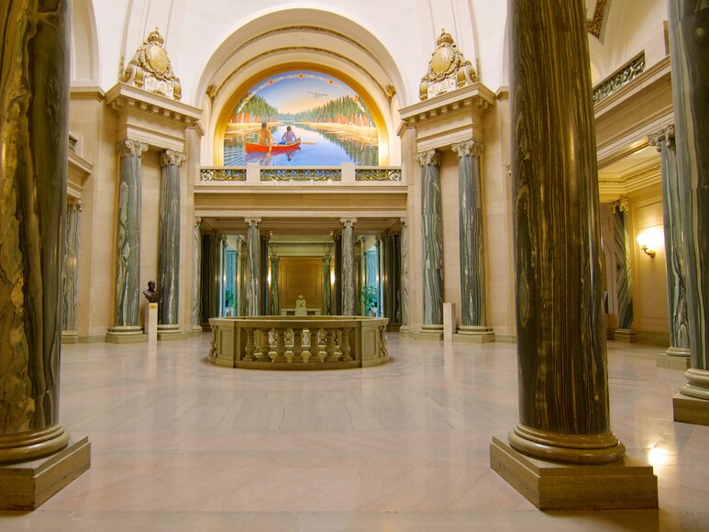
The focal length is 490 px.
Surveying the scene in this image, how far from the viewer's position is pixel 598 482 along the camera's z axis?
2.64 meters

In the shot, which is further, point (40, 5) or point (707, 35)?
point (707, 35)

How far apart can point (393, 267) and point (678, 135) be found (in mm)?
16559

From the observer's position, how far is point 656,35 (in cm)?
963

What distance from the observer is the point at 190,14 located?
15895mm

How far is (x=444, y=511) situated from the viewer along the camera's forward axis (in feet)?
8.34

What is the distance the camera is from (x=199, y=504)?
8.16ft

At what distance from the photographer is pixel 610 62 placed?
14472 millimetres

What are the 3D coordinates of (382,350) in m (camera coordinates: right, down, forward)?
(0.51, 1.60, 9.22)

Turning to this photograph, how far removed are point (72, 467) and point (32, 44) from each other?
8.28 ft

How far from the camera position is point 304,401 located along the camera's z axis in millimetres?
5291

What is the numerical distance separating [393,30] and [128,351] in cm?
1368

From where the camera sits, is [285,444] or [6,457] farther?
[285,444]

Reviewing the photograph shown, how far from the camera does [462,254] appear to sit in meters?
14.6

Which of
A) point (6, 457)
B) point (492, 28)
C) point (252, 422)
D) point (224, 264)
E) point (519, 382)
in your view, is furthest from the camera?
point (224, 264)

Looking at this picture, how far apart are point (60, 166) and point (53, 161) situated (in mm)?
60

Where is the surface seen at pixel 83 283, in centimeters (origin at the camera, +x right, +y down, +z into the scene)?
(-765, 51, 1299)

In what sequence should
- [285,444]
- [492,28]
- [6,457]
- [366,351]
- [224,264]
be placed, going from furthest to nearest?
1. [224,264]
2. [492,28]
3. [366,351]
4. [285,444]
5. [6,457]

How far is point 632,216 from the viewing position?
1546 cm

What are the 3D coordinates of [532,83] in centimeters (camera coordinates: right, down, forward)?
(104, -109, 300)

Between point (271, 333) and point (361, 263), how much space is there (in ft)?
57.3

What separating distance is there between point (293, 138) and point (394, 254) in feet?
22.3

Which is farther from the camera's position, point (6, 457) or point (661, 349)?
point (661, 349)
